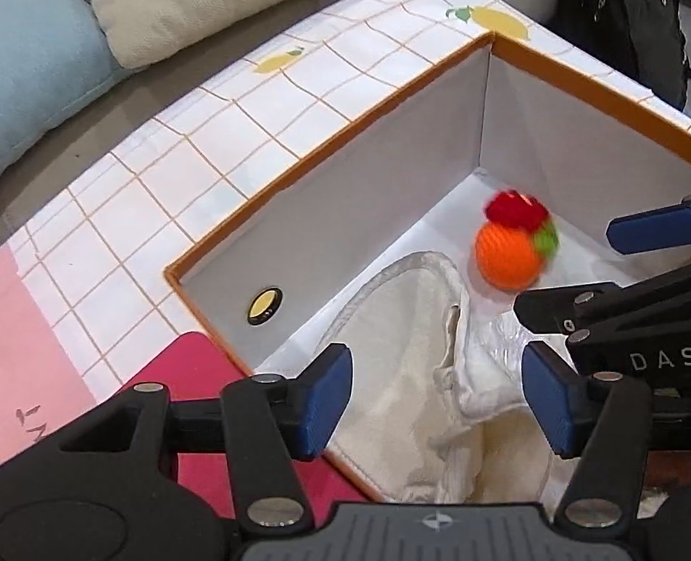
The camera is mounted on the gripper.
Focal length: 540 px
What depth would a depth sensor at the camera report for the spot at pixel [116, 301]? I need it in cm.

The estimated depth of the spot at pixel [116, 301] from the camera is 34.0 centimeters.

Can you tell how far the spot at pixel [13, 147] is from the camera? I need it in cm.

From where the picture was taken, the spot at pixel [13, 147] is about 39.9 centimeters away.

Camera distance of the spot at pixel [337, 212]? I need it in cm.

The camera is separated from the spot at pixel [337, 212] by 26.6 centimeters.

Seen from the camera, which is farther off, the spot at pixel [385, 383] or the spot at pixel [217, 262]?

Seen from the camera, of the spot at pixel [385, 383] and the spot at pixel [217, 262] the further one is the spot at pixel [385, 383].

Does the gap between the lens and the spot at pixel [576, 212] exceed 10 centimeters? True or false?

true

